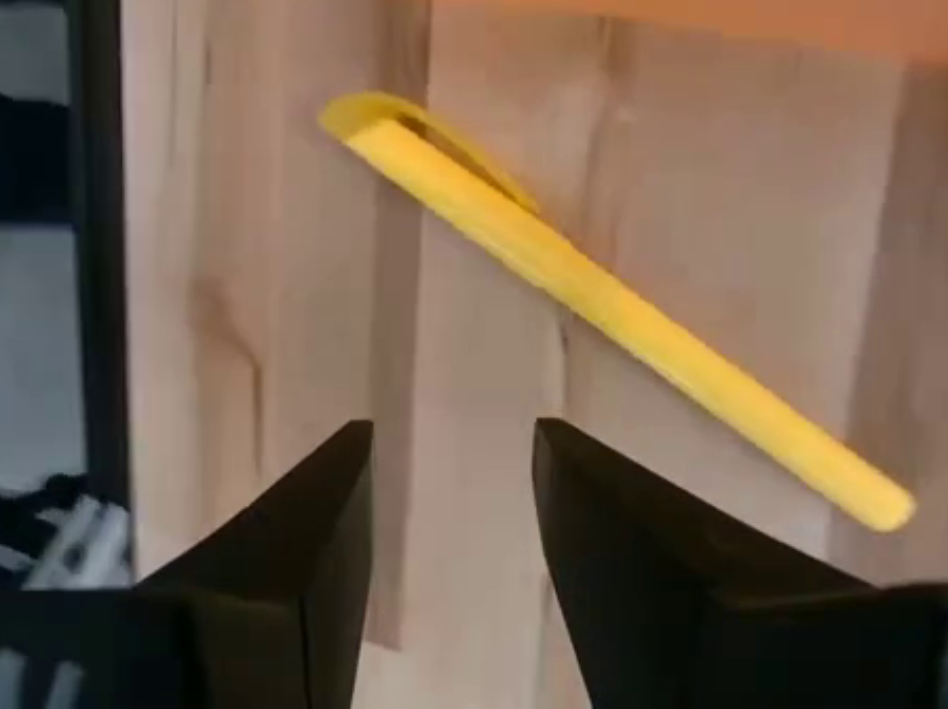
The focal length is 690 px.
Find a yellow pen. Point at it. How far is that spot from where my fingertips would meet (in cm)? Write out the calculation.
Where the fingertips would meet: at (466, 447), depth ≈ 10.9 cm
Yellow pen: at (376, 121), depth ≈ 15.5 cm
Ahead = object depth - fingertip depth = 15.5 - 10.9 = 4.6 cm
Right of the fingertips ≈ -1.6 cm
Down from the fingertips ≈ -6.6 cm
Total distance = √(ahead² + right² + down²) = √(4.6² + (-1.6)² + (-6.6)²) = 8.2 cm
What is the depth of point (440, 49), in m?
0.149
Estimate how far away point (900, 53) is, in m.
0.114
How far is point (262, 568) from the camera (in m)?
0.061
